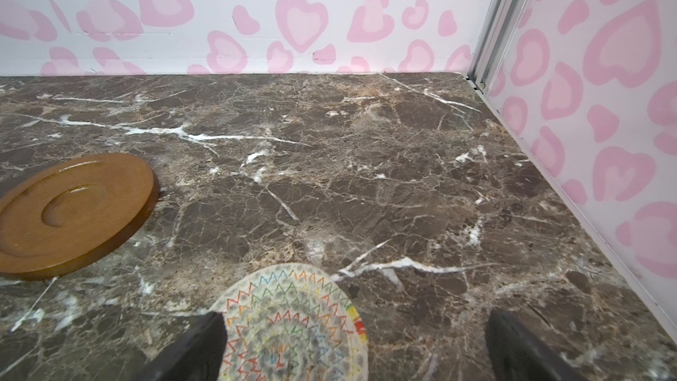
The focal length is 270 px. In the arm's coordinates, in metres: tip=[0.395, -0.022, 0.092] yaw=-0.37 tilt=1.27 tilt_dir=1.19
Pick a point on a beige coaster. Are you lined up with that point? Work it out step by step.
Beige coaster: at (290, 338)
Where the gripper would land if lowered straight down: (346, 378)
Offset right in the picture ~ -0.033 m
Offset up in the picture ~ 0.018 m
Picture right, in the arm's axes = (cos(yaw), sin(yaw)) = (cos(-0.37), sin(-0.37)) = (0.932, -0.362)
Picture up, in the arm's axes = (-sin(yaw), cos(yaw)) = (0.362, 0.932)
Move = offset right * picture right + offset up * picture up = -0.033 * (0.932, -0.362) + 0.018 * (0.362, 0.932) = (-0.024, 0.029) m
Target = tip + move = (0.395, -0.022) + (-0.024, 0.029) = (0.371, 0.007) m
Length of the move = sqrt((-0.024)**2 + 0.029**2) = 0.038 m
Lined up (within 0.02 m)? 0.038 >= 0.02, so no
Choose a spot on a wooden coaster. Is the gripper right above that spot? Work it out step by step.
Wooden coaster: at (65, 215)
Where the gripper would land if lowered straight down: (346, 378)
Offset right in the picture ~ -0.221 m
Offset up in the picture ~ 0.099 m
Picture right, in the arm's axes = (cos(yaw), sin(yaw)) = (cos(-0.37), sin(-0.37)) = (0.932, -0.362)
Picture up, in the arm's axes = (-sin(yaw), cos(yaw)) = (0.362, 0.932)
Move = offset right * picture right + offset up * picture up = -0.221 * (0.932, -0.362) + 0.099 * (0.362, 0.932) = (-0.170, 0.172) m
Target = tip + move = (0.395, -0.022) + (-0.170, 0.172) = (0.225, 0.150) m
Length of the move = sqrt((-0.170)**2 + 0.172**2) = 0.242 m
Lined up (within 0.02 m)? 0.242 >= 0.02, so no
